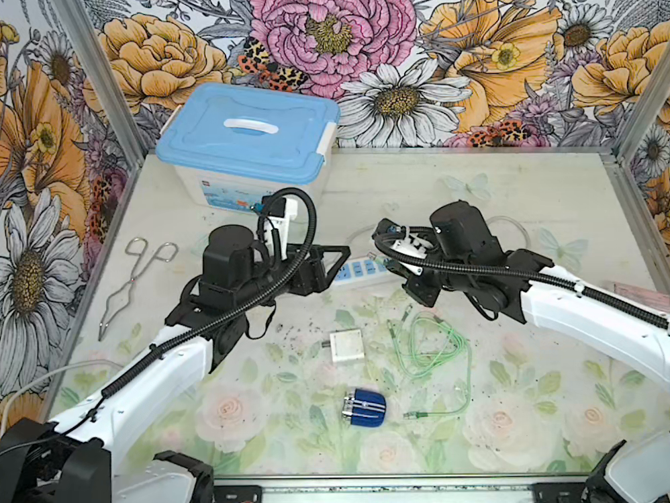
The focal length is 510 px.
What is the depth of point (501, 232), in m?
1.09
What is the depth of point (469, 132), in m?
1.25
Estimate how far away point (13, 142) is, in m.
0.83
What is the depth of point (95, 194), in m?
1.09
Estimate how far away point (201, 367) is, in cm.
58.4
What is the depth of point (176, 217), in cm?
111.4
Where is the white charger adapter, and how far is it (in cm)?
(346, 345), 89.1 cm
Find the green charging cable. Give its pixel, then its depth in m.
(423, 343), 0.928 m
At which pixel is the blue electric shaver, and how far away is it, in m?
(362, 407), 0.822 m
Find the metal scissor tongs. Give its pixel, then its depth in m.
(137, 246), 1.066 m
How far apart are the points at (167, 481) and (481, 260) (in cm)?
46.6
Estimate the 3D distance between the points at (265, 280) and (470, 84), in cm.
68.3
